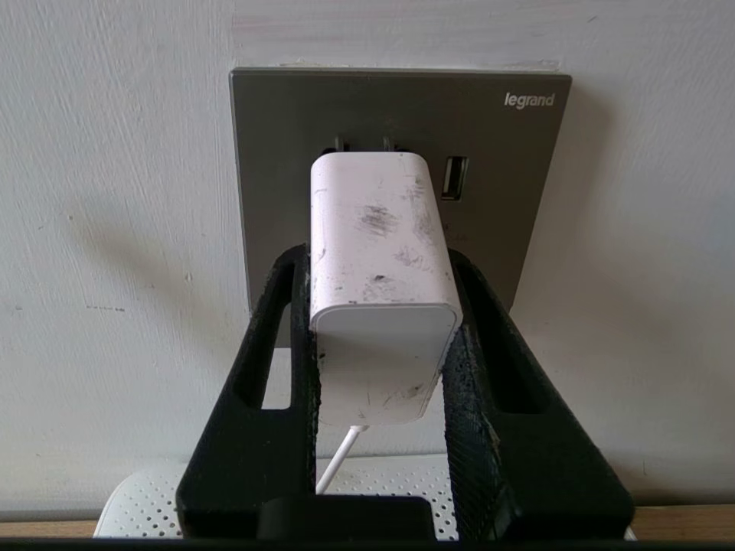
Could you work out the distance between the white router at <145, 505> and the spot at pixel <285, 278>?
A: 24.8 cm B: 12.9 cm
Answer:
B
Could you work out the distance between the dark grey wall socket at <299, 114> and the white adapter at <376, 229>?
A: 4.3 cm B: 2.7 cm C: 1.6 cm D: 7.0 cm
Answer:
A
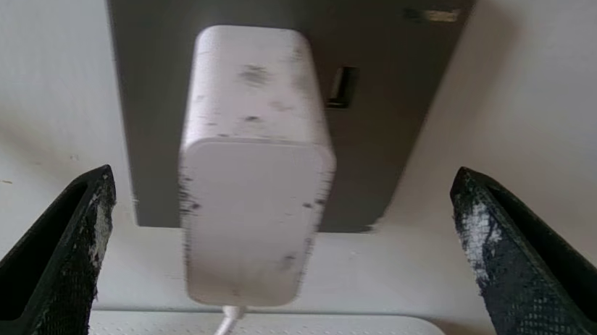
Could you work out the distance between the spot at pixel <234, 282> and the socket at <399, 79>?
A: 4.8 cm B: 7.0 cm
Answer:
B
Could you work out the distance between the spot at pixel <464, 5> and the spot at pixel <319, 43>?
A: 2.1 cm B: 3.5 cm
Answer:
B
